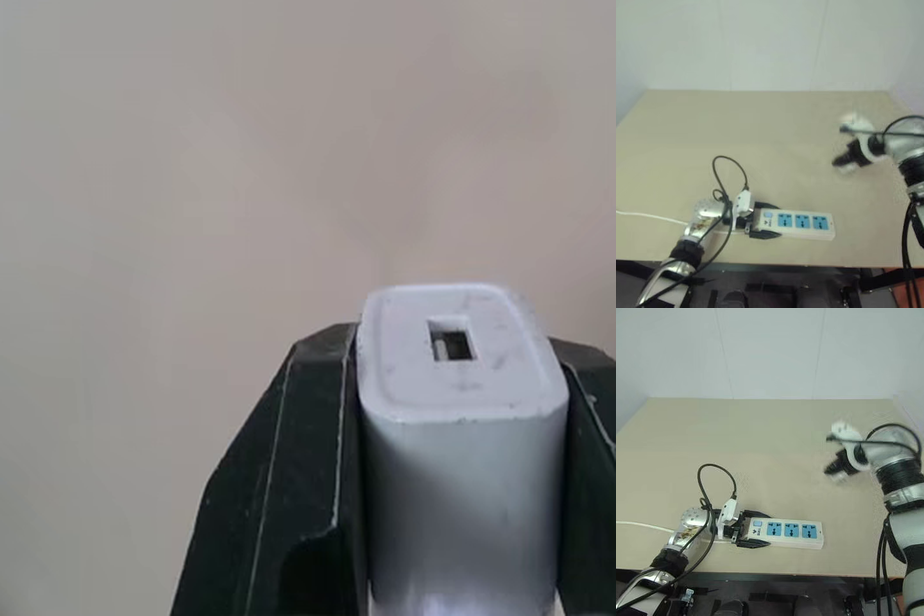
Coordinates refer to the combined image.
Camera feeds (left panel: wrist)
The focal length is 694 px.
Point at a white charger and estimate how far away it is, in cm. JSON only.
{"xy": [457, 424], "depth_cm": 6.9}
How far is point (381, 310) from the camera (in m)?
0.092
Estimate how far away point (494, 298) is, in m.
0.097
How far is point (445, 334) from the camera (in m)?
0.088
